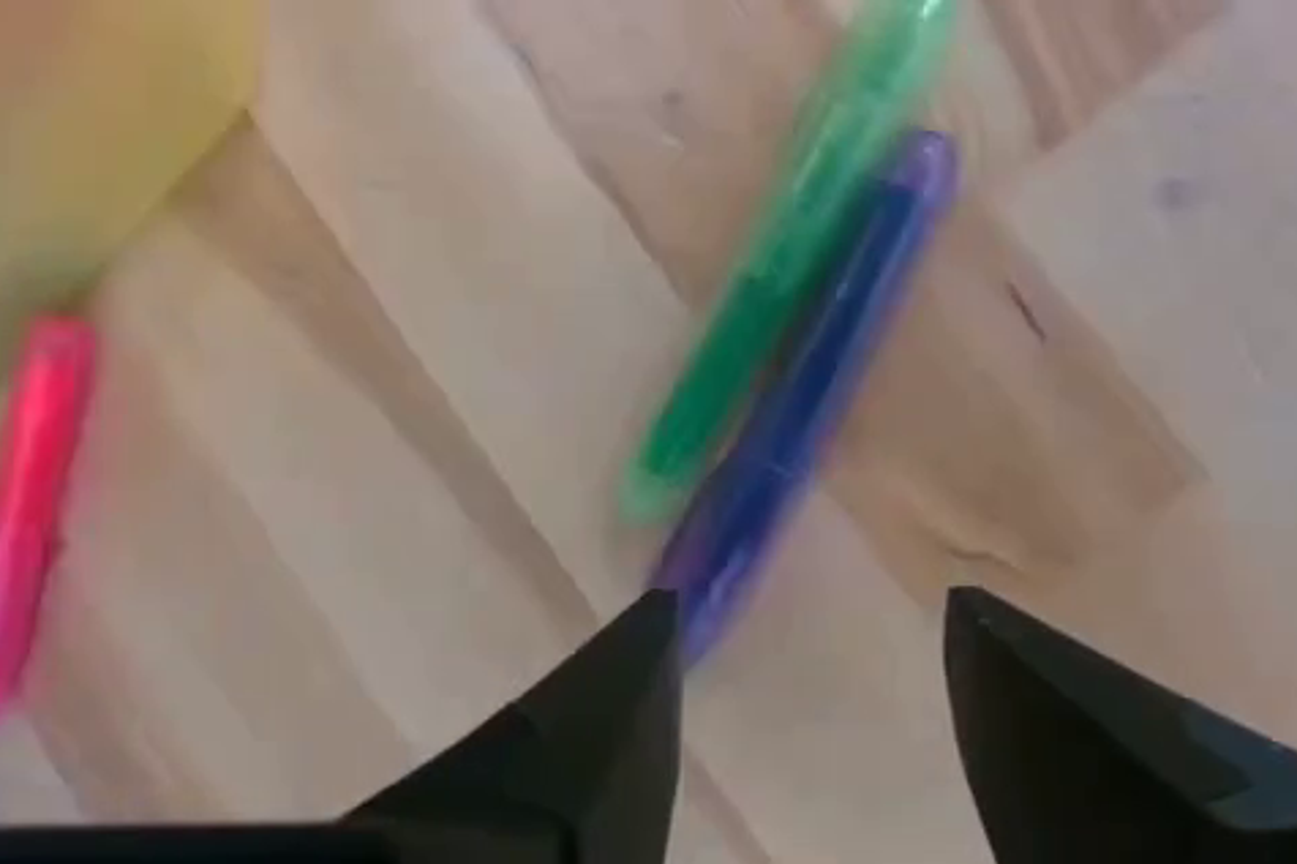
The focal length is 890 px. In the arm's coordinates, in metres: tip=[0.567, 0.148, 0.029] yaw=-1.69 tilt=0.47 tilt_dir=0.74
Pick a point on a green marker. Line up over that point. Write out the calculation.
Green marker: pixel (791, 263)
Going straight down, the gripper lands at: (878, 597)
Error right in the image ≈ -0.012 m
Error up in the image ≈ 0.050 m
Image right, in the arm's axes = (cos(yaw), sin(yaw)) = (cos(-1.69), sin(-1.69)) = (-0.119, -0.993)
Image up, in the arm's axes = (-sin(yaw), cos(yaw)) = (0.993, -0.119)
Move = error right × image right + error up × image up = -0.012 × (-0.119, -0.993) + 0.050 × (0.993, -0.119) = (0.051, 0.006) m
New position = tip + move = (0.567, 0.148) + (0.051, 0.006) = (0.618, 0.154) m
Distance to move = √(0.051² + 0.006²) = 0.051 m
Lined up before moving (within 0.02 m)? 0.051 ≥ 0.02, so no
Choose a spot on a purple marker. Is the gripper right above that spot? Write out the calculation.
Purple marker: pixel (805, 382)
Going straight down, the gripper lands at: (878, 597)
Error right in the image ≈ -0.010 m
Error up in the image ≈ 0.032 m
Image right, in the arm's axes = (cos(yaw), sin(yaw)) = (cos(-1.69), sin(-1.69)) = (-0.119, -0.993)
Image up, in the arm's axes = (-sin(yaw), cos(yaw)) = (0.993, -0.119)
Move = error right × image right + error up × image up = -0.010 × (-0.119, -0.993) + 0.032 × (0.993, -0.119) = (0.033, 0.006) m
New position = tip + move = (0.567, 0.148) + (0.033, 0.006) = (0.600, 0.154) m
Distance to move = √(0.033² + 0.006²) = 0.034 m
Lined up (within 0.02 m)? 0.034 ≥ 0.02, so no
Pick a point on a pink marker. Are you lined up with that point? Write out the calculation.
Pink marker: pixel (14, 519)
Going straight down, the gripper lands at: (878, 597)
Error right in the image ≈ -0.166 m
Error up in the image ≈ 0.008 m
Image right, in the arm's axes = (cos(yaw), sin(yaw)) = (cos(-1.69), sin(-1.69)) = (-0.119, -0.993)
Image up, in the arm's axes = (-sin(yaw), cos(yaw)) = (0.993, -0.119)
Move = error right × image right + error up × image up = -0.166 × (-0.119, -0.993) + 0.008 × (0.993, -0.119) = (0.028, 0.164) m
New position = tip + move = (0.567, 0.148) + (0.028, 0.164) = (0.595, 0.312) m
Distance to move = √(0.028² + 0.164²) = 0.166 m
Lined up (within 0.02 m)? 0.166 ≥ 0.02, so no
